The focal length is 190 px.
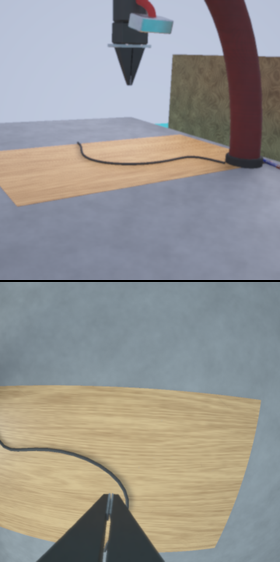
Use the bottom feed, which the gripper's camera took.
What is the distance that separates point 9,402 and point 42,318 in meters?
0.16

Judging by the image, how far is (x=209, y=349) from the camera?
0.27 meters

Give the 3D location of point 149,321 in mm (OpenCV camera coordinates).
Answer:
(16, -149, 256)

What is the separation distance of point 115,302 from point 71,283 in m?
0.08

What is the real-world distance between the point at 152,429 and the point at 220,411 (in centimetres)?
11.8

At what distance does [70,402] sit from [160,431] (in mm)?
149

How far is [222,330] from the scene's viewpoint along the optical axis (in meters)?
0.26

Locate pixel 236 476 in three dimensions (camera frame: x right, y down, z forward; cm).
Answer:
(18.9, 10.7, 32.7)

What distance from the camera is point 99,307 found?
248 mm

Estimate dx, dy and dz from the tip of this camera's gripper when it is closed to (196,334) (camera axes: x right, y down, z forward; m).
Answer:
(0.106, -0.181, 0.150)

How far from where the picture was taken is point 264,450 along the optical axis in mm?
316

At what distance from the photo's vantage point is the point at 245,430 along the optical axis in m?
0.30

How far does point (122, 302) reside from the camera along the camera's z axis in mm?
247

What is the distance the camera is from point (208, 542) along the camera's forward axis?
1.228 ft

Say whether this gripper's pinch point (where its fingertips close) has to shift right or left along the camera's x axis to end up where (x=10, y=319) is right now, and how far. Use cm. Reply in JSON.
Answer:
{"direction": "left", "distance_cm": 20.6}

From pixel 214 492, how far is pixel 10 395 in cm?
41.9

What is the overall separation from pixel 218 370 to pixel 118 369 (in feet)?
0.51

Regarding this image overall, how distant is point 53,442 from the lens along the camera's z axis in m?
0.30

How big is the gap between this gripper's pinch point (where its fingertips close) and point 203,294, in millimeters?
308

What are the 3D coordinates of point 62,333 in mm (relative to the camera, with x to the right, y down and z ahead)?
(-120, -139, 255)

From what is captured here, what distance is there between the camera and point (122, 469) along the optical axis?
31.4cm
